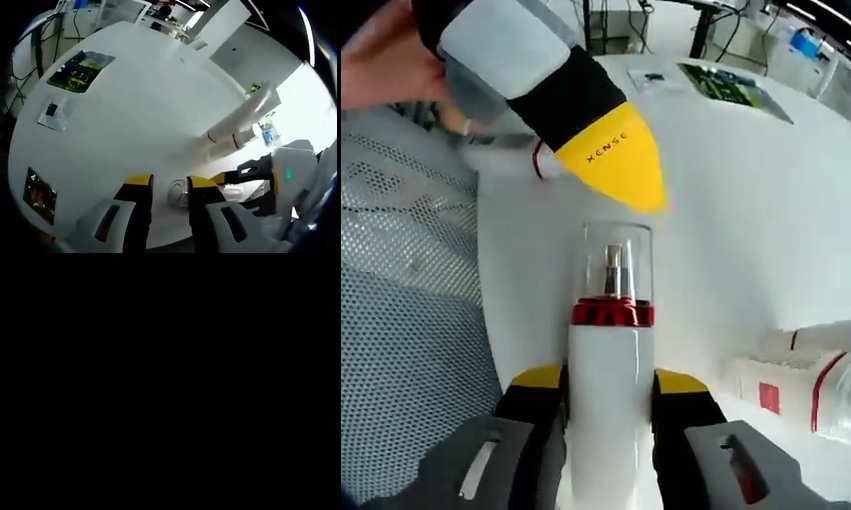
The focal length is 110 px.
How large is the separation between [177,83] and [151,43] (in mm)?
316

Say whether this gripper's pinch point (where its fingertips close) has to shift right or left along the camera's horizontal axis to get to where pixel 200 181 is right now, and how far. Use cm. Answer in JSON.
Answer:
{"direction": "right", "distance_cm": 3.0}

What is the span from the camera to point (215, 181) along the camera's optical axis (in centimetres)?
16.6

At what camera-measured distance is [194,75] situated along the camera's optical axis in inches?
16.95

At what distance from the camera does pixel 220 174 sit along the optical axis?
0.543 ft

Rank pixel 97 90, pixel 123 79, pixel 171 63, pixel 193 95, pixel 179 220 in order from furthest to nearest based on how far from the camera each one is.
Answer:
pixel 171 63
pixel 193 95
pixel 123 79
pixel 97 90
pixel 179 220

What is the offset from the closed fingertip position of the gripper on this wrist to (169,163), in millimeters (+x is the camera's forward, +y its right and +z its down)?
(50, 1, 10)

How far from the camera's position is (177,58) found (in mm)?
458

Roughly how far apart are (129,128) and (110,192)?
10.3cm

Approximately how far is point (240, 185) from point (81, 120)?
0.395 m

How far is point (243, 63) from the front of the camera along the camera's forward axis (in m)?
2.208

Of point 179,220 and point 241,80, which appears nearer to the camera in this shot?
point 179,220

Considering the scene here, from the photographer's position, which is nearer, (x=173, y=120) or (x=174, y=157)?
(x=174, y=157)

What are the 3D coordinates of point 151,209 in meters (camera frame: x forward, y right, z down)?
(0.122, -0.026, 0.115)

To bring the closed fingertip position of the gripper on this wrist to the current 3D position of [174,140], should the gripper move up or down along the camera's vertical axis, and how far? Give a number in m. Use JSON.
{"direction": "up", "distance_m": 0.025}

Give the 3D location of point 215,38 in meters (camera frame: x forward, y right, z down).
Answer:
(1.999, 1.160, -2.238)

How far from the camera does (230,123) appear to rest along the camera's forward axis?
171 mm

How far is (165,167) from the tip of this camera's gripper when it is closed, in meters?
0.045

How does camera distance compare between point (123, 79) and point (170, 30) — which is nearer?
point (123, 79)

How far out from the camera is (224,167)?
0.790 feet

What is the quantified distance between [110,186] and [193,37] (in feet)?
10.094

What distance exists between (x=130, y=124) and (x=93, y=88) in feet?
0.340

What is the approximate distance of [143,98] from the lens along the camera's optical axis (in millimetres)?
217

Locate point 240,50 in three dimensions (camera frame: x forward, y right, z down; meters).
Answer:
(2.183, 2.039, -2.201)

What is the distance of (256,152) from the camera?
16.71 inches

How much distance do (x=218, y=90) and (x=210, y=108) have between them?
241mm

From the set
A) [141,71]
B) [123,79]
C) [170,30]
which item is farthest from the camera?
[170,30]
